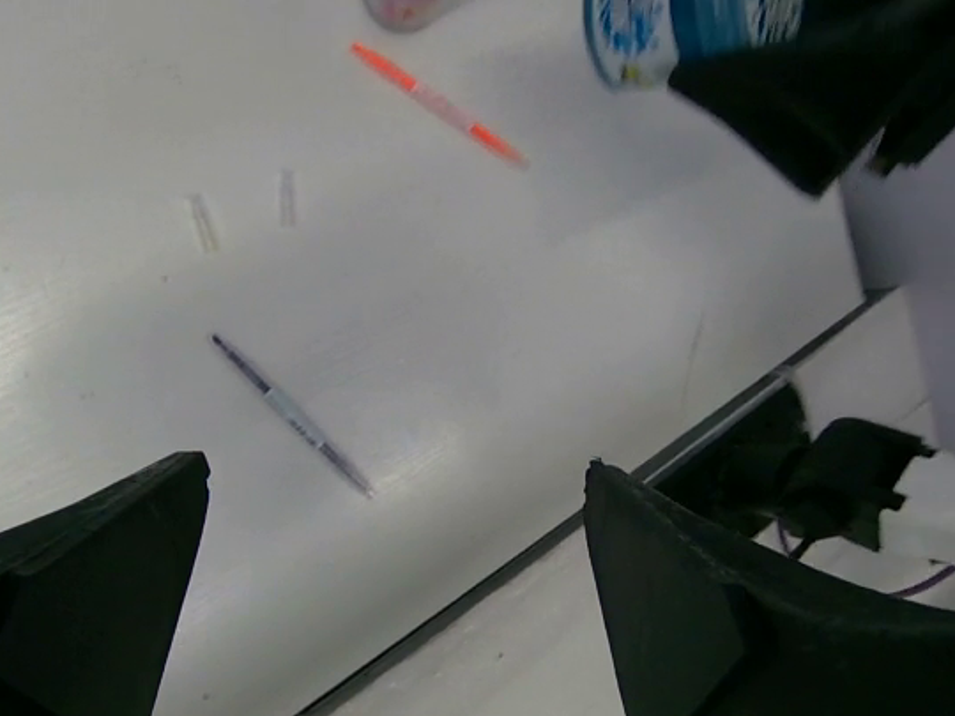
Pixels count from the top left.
How far away does the orange-capped highlighter at pixel (425, 96) sit from the point where this was shot?
[A] 122.7 cm
[B] 45.7 cm
[C] 74.9 cm
[D] 27.9 cm
B
How far do I need to slide sideways to line up with the orange-capped highlighter at pixel (425, 96), in cm?
right by 0.7 cm
